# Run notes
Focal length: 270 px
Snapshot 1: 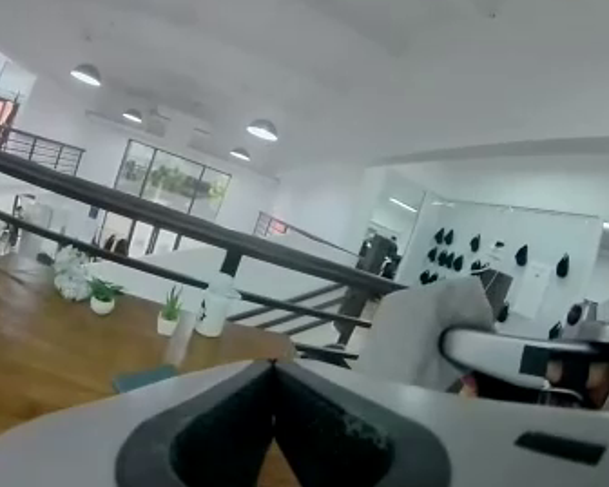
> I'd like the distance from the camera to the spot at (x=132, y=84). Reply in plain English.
By my estimate, the spot at (x=132, y=84) is 4.07 m from the camera.
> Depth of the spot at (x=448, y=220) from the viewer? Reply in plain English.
Relative to the camera, the spot at (x=448, y=220) sits at a depth of 4.49 m.
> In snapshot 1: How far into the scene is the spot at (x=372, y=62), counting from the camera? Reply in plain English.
Relative to the camera, the spot at (x=372, y=62) sits at a depth of 3.27 m.
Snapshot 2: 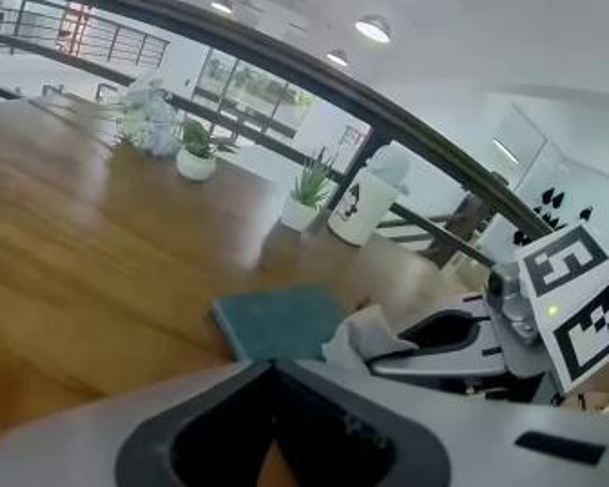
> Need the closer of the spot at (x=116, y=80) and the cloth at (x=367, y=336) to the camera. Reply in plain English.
Between the spot at (x=116, y=80) and the cloth at (x=367, y=336), the lens is nearest to the cloth at (x=367, y=336).
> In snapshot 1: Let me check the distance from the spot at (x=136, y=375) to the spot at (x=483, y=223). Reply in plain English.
The distance of the spot at (x=136, y=375) from the spot at (x=483, y=223) is about 4.73 m.
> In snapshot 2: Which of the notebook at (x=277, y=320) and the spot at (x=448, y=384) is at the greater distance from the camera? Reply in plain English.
Of the notebook at (x=277, y=320) and the spot at (x=448, y=384), the more distant from the viewpoint is the notebook at (x=277, y=320).
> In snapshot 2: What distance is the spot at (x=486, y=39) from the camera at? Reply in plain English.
From where the picture was taken, the spot at (x=486, y=39) is about 2.48 m away.
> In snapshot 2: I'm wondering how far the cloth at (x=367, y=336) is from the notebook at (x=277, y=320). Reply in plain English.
In the real scene, the notebook at (x=277, y=320) and the cloth at (x=367, y=336) are separated by 0.08 m, point to point.
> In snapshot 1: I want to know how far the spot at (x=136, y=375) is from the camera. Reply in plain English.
The distance between the lens and the spot at (x=136, y=375) is 0.45 m.
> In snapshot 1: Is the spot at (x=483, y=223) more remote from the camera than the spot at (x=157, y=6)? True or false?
true
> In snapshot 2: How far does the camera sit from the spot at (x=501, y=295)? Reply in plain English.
The camera sees the spot at (x=501, y=295) at a depth of 0.19 m.
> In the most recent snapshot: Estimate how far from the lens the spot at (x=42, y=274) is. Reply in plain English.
The distance between the lens and the spot at (x=42, y=274) is 0.15 m.
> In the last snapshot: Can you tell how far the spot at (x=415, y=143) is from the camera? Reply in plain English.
The spot at (x=415, y=143) appears at a camera distance of 0.68 m.
